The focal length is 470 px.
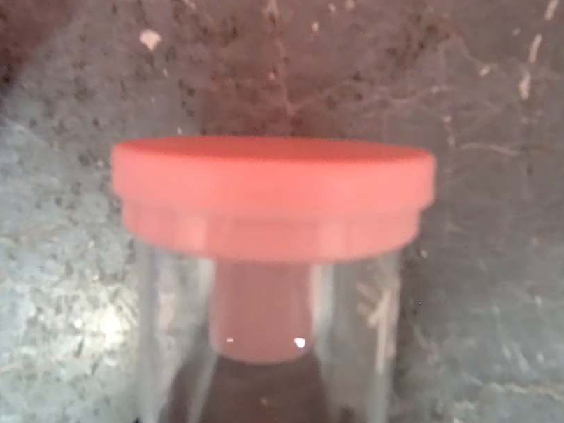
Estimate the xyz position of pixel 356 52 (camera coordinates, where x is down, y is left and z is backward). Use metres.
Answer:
(-0.028, -0.014, -0.085)

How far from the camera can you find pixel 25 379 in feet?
0.32

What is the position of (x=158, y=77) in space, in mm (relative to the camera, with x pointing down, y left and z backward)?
(-24, 23, -86)

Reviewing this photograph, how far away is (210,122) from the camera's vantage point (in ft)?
0.29

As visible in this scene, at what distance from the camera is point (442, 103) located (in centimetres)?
8.7

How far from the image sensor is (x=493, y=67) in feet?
0.28

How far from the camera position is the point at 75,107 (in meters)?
0.09

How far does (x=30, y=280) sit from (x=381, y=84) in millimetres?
77

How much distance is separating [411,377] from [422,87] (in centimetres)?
5.4

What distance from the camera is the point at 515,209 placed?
0.09m

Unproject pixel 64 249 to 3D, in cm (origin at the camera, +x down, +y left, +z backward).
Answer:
(0.7, 4.3, -9.2)

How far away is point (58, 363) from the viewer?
9.7 centimetres

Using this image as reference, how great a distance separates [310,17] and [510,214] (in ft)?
0.17

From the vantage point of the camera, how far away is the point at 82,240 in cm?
9.2

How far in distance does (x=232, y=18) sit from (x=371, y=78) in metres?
0.03

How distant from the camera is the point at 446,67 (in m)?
0.09

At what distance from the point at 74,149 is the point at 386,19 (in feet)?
0.21

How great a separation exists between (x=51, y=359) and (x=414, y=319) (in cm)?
7.4
